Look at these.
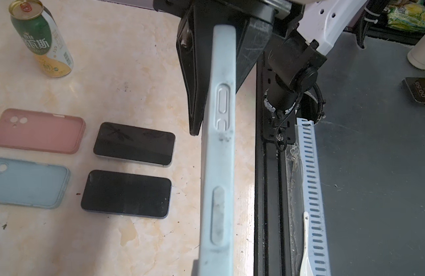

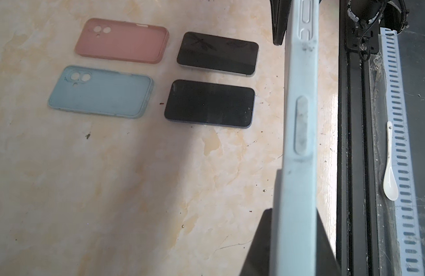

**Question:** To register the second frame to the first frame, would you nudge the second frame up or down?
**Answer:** Down

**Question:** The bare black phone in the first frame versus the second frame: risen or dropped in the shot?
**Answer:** Dropped

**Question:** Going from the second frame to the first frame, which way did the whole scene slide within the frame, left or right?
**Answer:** Left

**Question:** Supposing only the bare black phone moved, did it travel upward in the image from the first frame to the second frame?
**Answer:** Yes

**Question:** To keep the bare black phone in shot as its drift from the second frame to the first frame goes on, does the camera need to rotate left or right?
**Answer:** Left

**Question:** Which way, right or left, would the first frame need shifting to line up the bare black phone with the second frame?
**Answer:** Right

